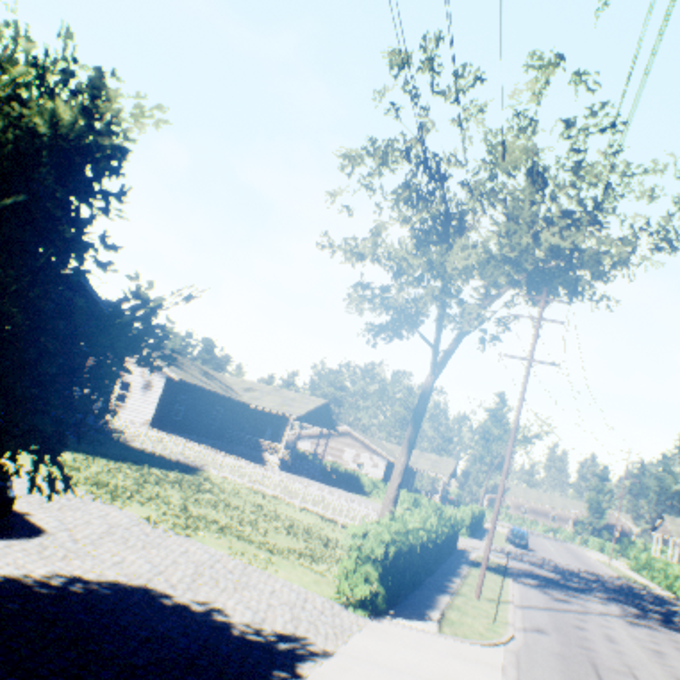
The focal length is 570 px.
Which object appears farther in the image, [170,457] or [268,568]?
[170,457]

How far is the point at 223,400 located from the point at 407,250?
953 inches

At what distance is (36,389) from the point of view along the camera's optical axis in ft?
17.6

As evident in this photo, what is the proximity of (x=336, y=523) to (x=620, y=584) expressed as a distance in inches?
923

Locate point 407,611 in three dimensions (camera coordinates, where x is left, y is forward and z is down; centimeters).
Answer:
(-196, 1546, 744)

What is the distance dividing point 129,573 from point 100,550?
1.23 m

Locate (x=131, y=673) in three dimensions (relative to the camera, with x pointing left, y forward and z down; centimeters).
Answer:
(274, 816, 453)

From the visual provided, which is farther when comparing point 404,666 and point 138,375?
point 138,375

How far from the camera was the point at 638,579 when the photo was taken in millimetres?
45857

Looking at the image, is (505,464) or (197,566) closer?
(197,566)

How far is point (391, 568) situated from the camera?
14479mm

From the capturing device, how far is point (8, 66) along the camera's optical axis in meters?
5.66

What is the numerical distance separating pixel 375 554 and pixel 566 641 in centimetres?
768

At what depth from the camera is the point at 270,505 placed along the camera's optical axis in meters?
27.2

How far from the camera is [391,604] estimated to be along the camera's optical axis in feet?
52.0

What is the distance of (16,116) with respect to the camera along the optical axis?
5148 mm

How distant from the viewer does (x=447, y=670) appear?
1147 cm

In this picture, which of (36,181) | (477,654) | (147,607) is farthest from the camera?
(477,654)

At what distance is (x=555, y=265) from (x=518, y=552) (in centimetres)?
2570

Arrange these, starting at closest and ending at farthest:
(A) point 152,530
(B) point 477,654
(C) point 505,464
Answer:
(B) point 477,654 < (A) point 152,530 < (C) point 505,464

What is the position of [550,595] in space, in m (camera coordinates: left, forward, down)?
(-9.91, 25.37, 11.91)

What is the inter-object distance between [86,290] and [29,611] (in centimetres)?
1952

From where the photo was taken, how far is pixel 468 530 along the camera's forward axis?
43.5 metres
